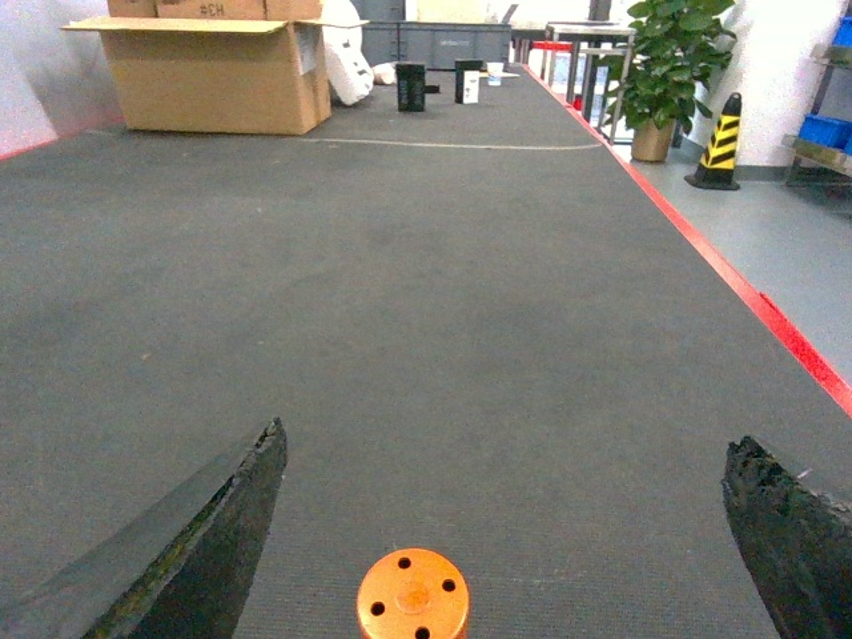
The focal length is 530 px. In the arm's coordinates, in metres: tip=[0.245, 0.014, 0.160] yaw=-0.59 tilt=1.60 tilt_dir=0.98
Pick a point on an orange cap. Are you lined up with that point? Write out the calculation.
Orange cap: pixel (412, 594)
Going straight down, the gripper lands: below the image
Offset right in the image ≈ -0.017 m
Offset up in the image ≈ 0.065 m
Image right, in the arm's axes = (cos(yaw), sin(yaw)) = (cos(-0.59), sin(-0.59)) = (0.831, -0.556)
Image up, in the arm's axes = (-sin(yaw), cos(yaw)) = (0.556, 0.831)
Move = offset right · image right + offset up · image up = -0.017 · (0.831, -0.556) + 0.065 · (0.556, 0.831) = (0.022, 0.063) m
Goal = tip + move = (0.245, 0.014) + (0.022, 0.063) = (0.267, 0.077) m
Length of the move = √(0.022² + 0.063²) = 0.067 m
Lined up (within 0.02 m)? 0.067 ≥ 0.02, so no
